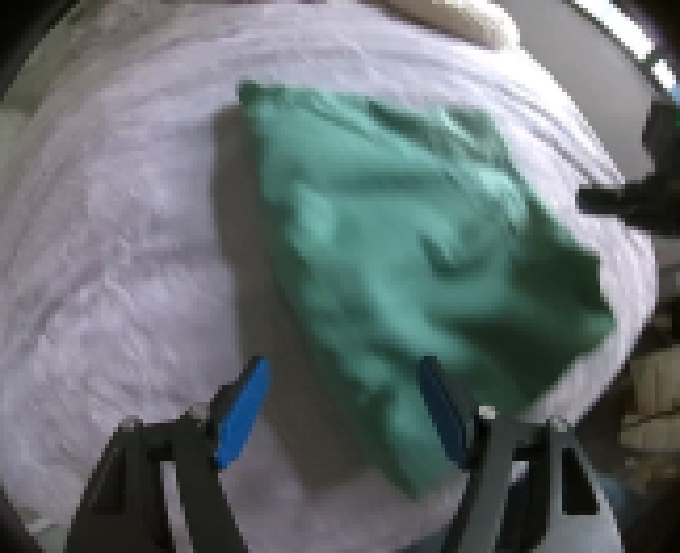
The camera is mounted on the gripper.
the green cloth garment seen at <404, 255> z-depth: 16.8 centimetres
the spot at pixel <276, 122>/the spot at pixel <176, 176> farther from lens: the spot at pixel <176, 176>
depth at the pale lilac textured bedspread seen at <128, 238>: 18.7 centimetres
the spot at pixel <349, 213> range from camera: 17.0 centimetres
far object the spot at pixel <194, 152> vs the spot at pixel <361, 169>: the spot at pixel <194, 152>
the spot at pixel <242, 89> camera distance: 19.5 centimetres
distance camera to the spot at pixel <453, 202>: 18.1 centimetres
